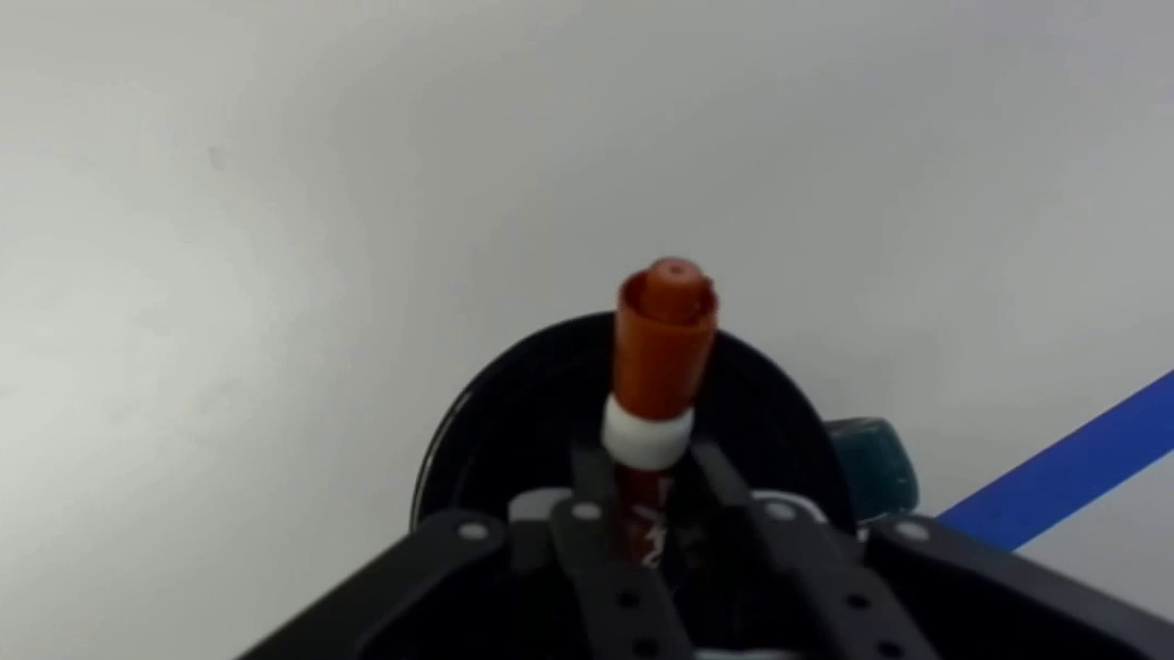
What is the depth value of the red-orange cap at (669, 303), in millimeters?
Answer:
132 millimeters
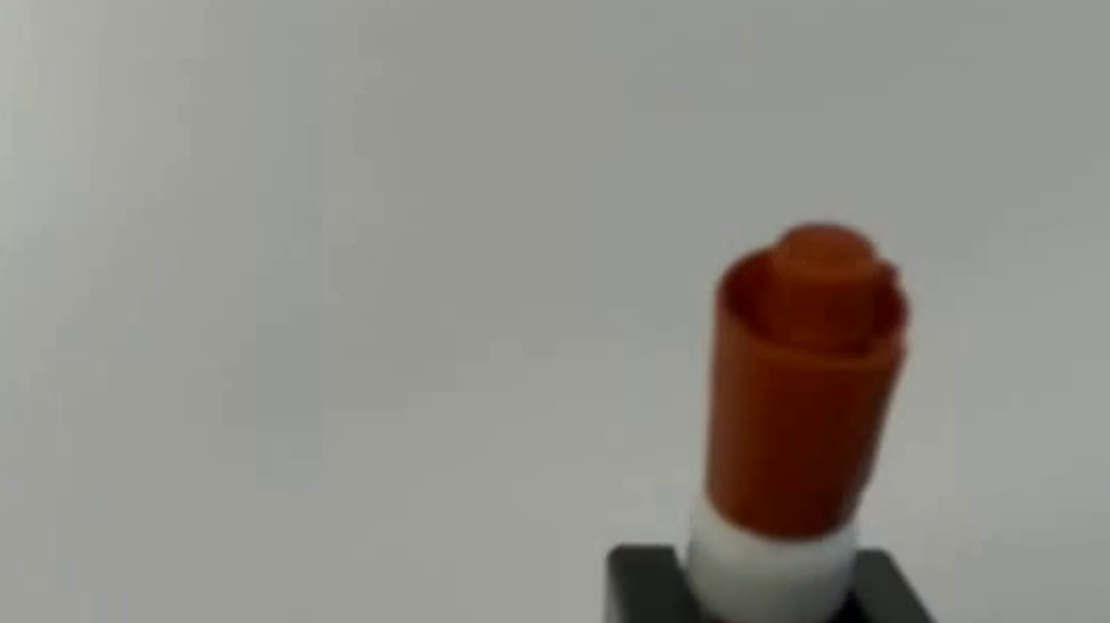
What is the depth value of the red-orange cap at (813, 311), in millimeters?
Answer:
136 millimeters
